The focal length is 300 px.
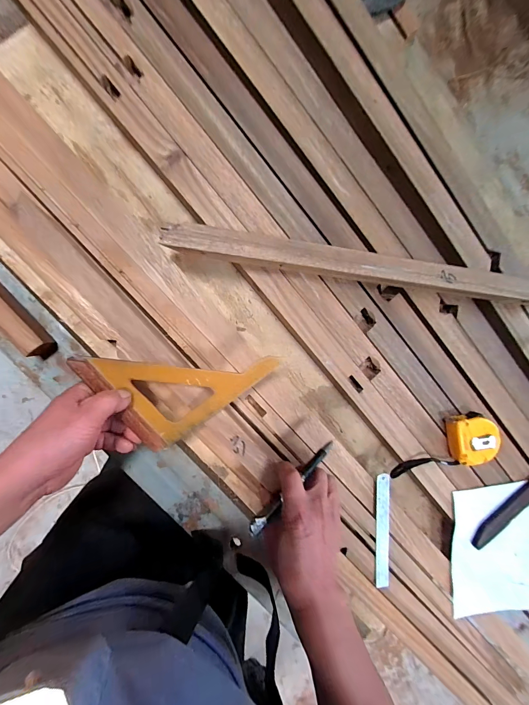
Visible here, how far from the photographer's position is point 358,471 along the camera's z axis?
1.419 feet

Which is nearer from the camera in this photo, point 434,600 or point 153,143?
point 153,143

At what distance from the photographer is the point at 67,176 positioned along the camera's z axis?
0.361 metres

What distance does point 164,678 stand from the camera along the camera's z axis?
21.4 centimetres

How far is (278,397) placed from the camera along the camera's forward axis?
16.06 inches

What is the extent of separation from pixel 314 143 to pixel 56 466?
1.508 ft

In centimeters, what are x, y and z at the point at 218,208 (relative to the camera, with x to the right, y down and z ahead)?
(-5.7, -18.1, 37.3)

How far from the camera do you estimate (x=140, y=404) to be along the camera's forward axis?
33.5cm

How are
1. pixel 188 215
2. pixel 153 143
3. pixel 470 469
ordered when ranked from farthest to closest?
pixel 470 469
pixel 188 215
pixel 153 143

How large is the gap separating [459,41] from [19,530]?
102.10 inches

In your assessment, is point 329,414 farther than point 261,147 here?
Yes

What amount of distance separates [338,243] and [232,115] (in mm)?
204

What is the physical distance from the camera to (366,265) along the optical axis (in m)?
0.370

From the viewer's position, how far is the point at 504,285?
410 millimetres

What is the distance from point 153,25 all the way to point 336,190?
0.286 m

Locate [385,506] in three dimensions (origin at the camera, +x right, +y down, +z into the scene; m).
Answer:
(0.175, 0.224, 0.431)

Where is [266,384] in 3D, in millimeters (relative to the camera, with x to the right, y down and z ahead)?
(3, 43, 406)

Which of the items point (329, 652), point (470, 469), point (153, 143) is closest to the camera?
point (329, 652)

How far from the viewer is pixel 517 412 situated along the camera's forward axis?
18.02 inches

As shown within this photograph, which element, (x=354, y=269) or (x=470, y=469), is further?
(x=470, y=469)

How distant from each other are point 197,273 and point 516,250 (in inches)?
19.77

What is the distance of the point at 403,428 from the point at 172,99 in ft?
1.721

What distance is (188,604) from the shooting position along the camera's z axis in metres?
0.309
